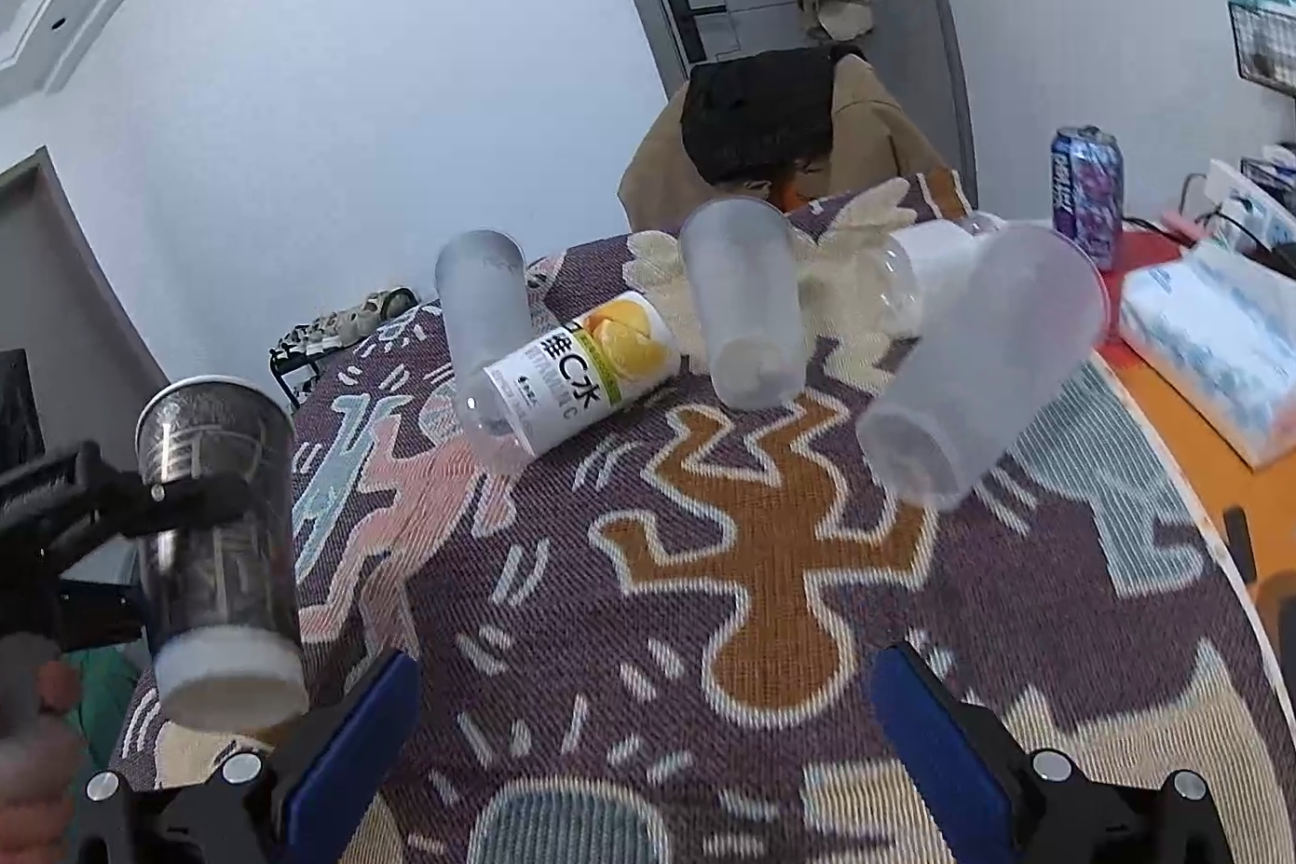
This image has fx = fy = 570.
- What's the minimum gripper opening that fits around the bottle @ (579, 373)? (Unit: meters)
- That'd be about 0.061 meters.
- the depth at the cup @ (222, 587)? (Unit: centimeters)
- Somewhere near 15.6 centimeters.
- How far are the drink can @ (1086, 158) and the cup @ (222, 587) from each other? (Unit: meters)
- That's roughly 0.567 meters.
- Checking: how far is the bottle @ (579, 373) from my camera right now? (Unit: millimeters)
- That's 317 millimeters.
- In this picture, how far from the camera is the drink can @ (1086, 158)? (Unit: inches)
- About 11.0 inches.
